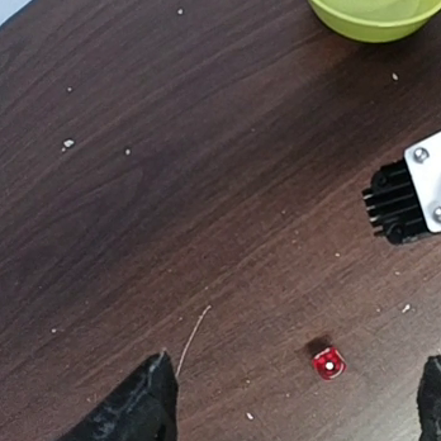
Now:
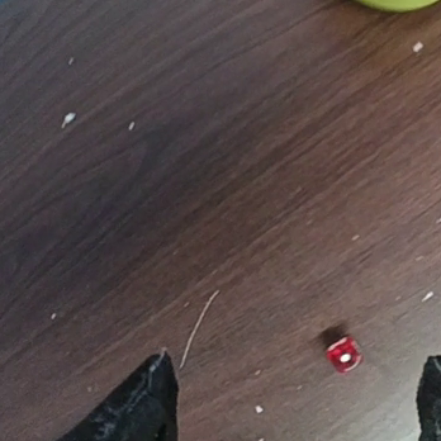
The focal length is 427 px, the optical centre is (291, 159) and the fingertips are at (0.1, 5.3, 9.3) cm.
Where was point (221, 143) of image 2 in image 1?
[211, 169]
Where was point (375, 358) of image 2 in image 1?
[358, 366]
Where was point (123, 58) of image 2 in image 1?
[119, 88]
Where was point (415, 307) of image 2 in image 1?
[394, 318]
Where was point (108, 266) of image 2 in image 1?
[106, 283]
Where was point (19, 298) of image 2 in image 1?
[20, 314]
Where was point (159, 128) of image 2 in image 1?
[154, 154]
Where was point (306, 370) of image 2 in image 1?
[293, 379]
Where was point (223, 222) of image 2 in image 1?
[215, 241]
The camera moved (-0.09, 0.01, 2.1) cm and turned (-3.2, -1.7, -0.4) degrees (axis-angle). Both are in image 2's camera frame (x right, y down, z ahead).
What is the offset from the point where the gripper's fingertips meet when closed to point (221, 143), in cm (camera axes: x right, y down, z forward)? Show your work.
Match in image 1: (211, 169)
Lens distortion: small
With the camera's turn undone = (211, 169) rotated by (3.2, 1.7, 0.4) degrees = (224, 145)
Shift in x = 224 - 221 = 3 px, too small to triangulate
Estimated depth: about 26.8 cm
Right of the camera = (x - centre x) * depth / focal length = (221 - 291) * 26.8 / 427 = -4.4 cm
Down from the camera = (y - centre y) * depth / focal length = (143 - 159) * 26.8 / 427 = -1.0 cm
From the fingertips = (right, down, depth) - fingertips = (-4.4, -1.0, 26.8) - (0.1, 5.3, 9.3) = (-4.5, -6.3, 17.5) cm
If I closed now, would that point be between the fingertips? no
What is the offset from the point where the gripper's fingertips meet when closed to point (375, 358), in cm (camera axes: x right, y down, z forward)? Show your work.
Match in image 1: (358, 366)
Lens distortion: too large to triangulate
Estimated depth: about 22.8 cm
Right of the camera: about 4.9 cm
Down from the camera: about 11.6 cm
From the fingertips = (right, down, depth) - fingertips = (4.9, 11.6, 22.8) - (0.1, 5.3, 9.3) = (4.8, 6.3, 13.5) cm
If I closed now, would that point be between the fingertips? no
